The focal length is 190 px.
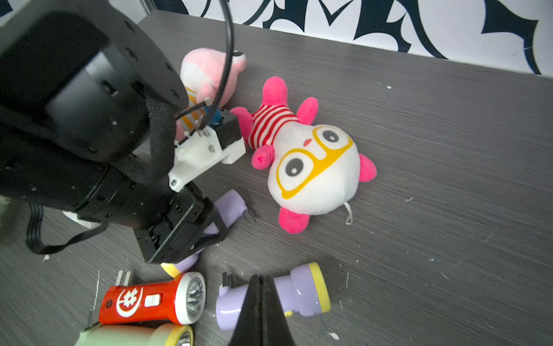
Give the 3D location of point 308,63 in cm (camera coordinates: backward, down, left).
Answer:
(-42.3, -22.6, -9.3)

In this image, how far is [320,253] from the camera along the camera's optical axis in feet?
0.815

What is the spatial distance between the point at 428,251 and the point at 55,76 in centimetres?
35.1

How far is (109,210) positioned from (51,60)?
9.7 cm

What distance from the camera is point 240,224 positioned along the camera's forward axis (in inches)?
10.96

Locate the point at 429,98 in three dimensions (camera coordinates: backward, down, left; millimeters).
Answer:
(-341, -125, -288)

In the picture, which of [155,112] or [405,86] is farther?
[405,86]

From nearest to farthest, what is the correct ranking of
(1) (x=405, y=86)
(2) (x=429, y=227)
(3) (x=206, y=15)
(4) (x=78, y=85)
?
1. (4) (x=78, y=85)
2. (2) (x=429, y=227)
3. (1) (x=405, y=86)
4. (3) (x=206, y=15)

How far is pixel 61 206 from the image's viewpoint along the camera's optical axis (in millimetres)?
121

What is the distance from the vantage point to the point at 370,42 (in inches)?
17.18

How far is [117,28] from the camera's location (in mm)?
96

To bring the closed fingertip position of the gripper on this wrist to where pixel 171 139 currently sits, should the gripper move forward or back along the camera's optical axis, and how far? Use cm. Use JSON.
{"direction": "forward", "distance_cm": 2.1}

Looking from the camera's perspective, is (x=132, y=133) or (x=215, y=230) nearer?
(x=132, y=133)

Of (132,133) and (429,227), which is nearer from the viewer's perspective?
(132,133)

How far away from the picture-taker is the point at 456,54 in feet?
1.271

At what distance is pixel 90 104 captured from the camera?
0.093 metres

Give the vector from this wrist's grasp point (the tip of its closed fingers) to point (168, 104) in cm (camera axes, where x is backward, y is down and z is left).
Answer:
(-1.5, -8.8, 5.6)

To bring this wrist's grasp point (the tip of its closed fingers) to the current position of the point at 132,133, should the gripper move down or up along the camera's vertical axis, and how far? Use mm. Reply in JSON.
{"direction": "up", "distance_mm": 72}

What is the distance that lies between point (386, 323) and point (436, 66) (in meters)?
0.430

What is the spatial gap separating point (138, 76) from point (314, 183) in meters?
0.173

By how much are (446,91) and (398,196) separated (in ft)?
0.745

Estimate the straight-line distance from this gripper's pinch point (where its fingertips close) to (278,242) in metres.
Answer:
0.170

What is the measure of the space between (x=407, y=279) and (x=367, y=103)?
0.267m

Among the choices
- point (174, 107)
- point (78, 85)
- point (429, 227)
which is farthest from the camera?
point (429, 227)

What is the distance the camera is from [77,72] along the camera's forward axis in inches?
3.43

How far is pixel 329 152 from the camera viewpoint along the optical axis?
0.711 ft

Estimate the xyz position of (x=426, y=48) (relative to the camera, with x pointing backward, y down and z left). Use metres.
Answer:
(-0.399, -0.243, -0.331)
